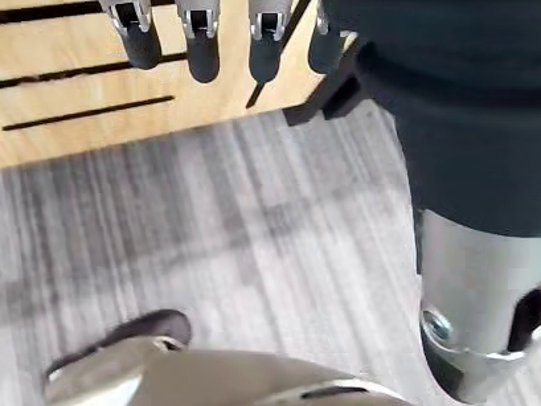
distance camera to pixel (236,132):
28.3 in
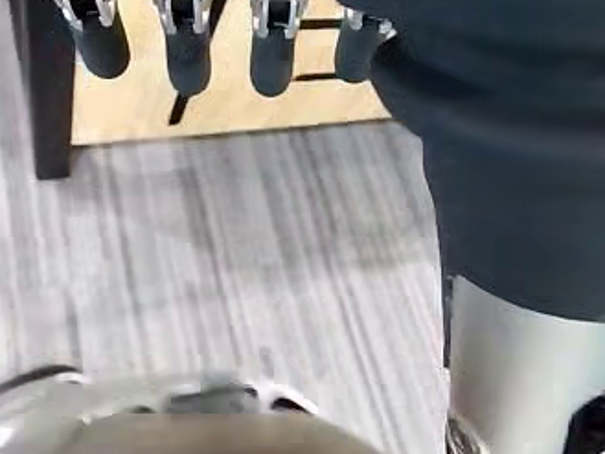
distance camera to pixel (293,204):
29.0 in
